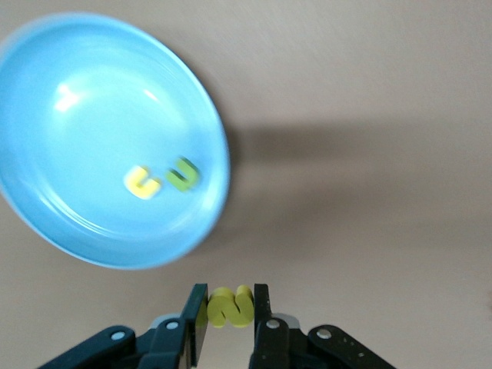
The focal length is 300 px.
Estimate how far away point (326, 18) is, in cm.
20.7
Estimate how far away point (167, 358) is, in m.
0.090
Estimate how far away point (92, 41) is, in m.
0.213
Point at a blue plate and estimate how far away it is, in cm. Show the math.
Pixel: (115, 154)
Endpoints: (114, 20), (114, 267)
Size in pixels = 267 - 20 = 247 px
True size ≈ 19.4 cm
Distance = focal length * true size / size in pixels = 300 * 19.4 / 247 = 23.6 cm
